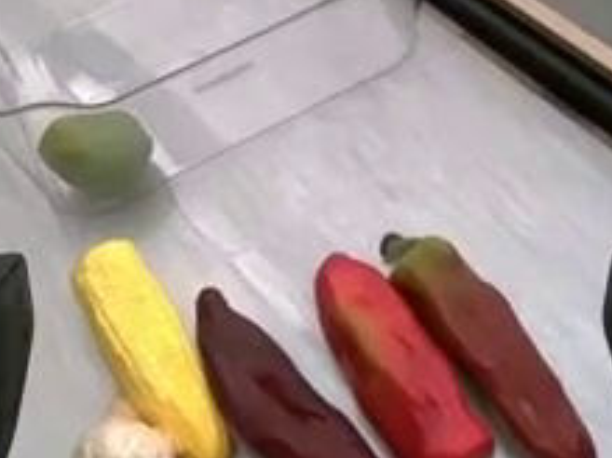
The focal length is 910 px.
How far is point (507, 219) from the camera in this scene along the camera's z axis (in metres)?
0.468

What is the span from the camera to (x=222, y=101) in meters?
0.527

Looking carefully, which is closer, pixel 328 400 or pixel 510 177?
pixel 328 400

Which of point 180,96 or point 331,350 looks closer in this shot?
point 331,350

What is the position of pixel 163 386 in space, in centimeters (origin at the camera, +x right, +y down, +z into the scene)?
(-6.3, 6.8, 40.3)

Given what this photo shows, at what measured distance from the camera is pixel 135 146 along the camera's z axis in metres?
0.474

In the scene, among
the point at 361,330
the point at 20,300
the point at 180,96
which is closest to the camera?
the point at 20,300

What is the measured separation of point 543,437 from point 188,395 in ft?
0.483

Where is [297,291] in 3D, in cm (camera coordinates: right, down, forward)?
(-0.5, 3.0, 45.8)

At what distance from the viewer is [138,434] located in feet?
1.273

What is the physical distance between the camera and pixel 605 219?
0.463 m

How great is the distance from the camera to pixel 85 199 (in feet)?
1.643

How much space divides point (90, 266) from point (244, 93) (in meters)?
0.150

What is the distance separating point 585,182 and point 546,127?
3.9 cm

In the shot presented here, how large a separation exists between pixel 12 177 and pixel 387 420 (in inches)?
10.30

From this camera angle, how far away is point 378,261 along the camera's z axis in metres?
0.462

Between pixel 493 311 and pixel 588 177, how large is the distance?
0.113m

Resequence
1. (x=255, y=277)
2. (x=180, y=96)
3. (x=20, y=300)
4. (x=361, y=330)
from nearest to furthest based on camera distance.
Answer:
(x=20, y=300), (x=361, y=330), (x=255, y=277), (x=180, y=96)

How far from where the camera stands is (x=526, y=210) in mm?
469

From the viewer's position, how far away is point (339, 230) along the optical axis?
473 millimetres

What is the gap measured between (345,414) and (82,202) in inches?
7.42

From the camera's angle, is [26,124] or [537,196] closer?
[537,196]

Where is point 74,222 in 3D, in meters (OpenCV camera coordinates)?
(-0.127, -0.004, 0.494)
